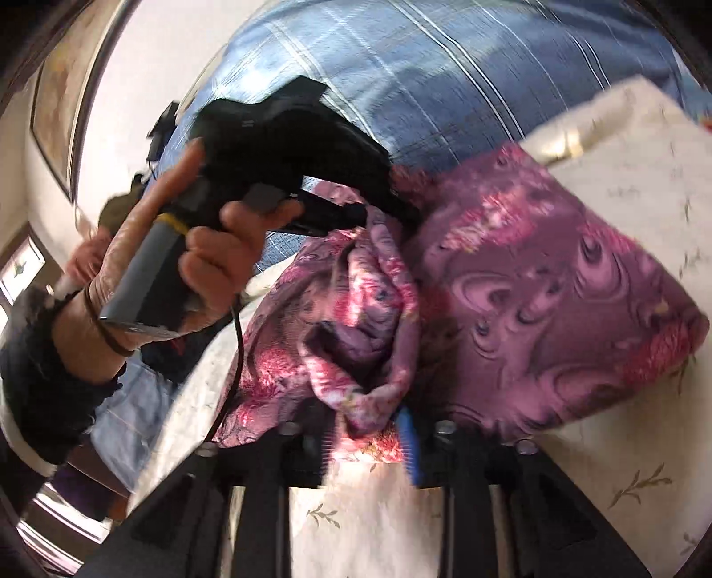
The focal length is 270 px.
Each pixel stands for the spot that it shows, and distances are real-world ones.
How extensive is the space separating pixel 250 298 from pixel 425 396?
0.42m

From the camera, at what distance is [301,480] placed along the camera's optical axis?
7.2cm

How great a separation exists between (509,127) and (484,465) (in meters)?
0.30

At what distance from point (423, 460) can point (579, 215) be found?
13.5cm

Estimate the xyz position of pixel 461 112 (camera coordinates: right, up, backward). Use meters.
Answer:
(0.109, 0.204, -0.225)

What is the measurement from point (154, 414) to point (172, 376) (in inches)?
3.81

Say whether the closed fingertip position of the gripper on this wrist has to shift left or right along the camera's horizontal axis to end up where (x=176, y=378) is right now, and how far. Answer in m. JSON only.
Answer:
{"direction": "left", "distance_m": 0.378}

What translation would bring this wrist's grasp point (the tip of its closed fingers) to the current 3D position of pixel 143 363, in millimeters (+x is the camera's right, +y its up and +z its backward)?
(-538, -112, -382)

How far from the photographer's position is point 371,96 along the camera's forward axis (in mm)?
254

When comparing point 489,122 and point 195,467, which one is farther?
point 489,122

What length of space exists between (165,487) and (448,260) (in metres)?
0.16

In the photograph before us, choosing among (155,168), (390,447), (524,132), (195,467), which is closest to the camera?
(195,467)

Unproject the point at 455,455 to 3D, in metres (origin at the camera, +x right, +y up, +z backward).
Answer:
(0.027, -0.044, -0.067)

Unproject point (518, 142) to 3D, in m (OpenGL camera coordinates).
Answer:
(0.165, 0.168, -0.214)

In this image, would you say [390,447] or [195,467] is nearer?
[195,467]

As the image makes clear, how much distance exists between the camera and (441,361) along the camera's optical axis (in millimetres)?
113

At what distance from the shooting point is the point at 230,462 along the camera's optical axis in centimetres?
6.8

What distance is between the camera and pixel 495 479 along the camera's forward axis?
61 mm

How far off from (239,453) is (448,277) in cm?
12.2

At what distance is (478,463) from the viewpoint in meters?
0.06

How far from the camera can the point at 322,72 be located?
255 mm

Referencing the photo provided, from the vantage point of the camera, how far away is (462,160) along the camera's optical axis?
10.05 inches

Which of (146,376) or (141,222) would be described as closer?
(141,222)

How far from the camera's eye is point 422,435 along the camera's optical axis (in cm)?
7.9

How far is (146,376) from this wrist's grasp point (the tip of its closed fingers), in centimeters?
63.5

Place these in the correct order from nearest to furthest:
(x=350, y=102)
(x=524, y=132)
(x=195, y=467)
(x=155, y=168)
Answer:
(x=195, y=467)
(x=524, y=132)
(x=350, y=102)
(x=155, y=168)

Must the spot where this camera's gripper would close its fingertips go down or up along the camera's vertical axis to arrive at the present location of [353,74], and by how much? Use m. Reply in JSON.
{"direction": "up", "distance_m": 0.312}
